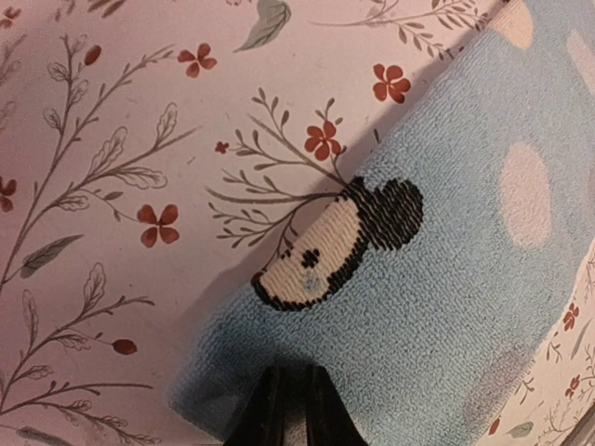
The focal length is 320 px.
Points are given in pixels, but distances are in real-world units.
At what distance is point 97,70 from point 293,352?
0.376 feet

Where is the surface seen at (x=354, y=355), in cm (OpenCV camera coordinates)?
(2.0, 4.6, 9.9)

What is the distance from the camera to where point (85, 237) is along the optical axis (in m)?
0.085

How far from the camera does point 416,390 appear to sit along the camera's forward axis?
0.344 feet

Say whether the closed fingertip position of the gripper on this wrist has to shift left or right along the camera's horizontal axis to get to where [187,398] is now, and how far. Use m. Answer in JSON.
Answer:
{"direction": "left", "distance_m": 0.036}

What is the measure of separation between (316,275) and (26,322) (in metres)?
0.104

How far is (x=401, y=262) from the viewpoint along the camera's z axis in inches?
4.05

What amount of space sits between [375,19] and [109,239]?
0.123 meters

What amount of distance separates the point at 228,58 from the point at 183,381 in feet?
0.349

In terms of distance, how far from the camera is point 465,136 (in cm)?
11.0

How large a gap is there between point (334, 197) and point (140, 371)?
86mm

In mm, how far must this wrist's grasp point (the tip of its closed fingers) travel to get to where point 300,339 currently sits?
14

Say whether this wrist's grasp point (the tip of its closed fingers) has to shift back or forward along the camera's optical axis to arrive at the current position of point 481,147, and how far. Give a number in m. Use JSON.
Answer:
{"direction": "forward", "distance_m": 0.018}

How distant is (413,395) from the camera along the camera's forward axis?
0.344 ft

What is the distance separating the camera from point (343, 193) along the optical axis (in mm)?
97

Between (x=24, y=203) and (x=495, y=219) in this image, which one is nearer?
(x=24, y=203)

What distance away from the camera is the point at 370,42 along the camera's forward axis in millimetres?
104

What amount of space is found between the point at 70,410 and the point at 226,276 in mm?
82

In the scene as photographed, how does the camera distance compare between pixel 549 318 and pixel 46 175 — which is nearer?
pixel 46 175

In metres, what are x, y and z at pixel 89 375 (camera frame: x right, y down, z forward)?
(-0.070, 0.054, 0.084)

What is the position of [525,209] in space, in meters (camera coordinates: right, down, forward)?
(0.103, -0.004, 0.116)

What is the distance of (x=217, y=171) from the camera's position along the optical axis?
93mm

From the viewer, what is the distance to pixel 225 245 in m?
0.094

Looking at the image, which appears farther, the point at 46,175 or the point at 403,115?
the point at 403,115

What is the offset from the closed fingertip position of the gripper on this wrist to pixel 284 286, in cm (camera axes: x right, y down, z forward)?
(-0.3, -3.1, 0.1)
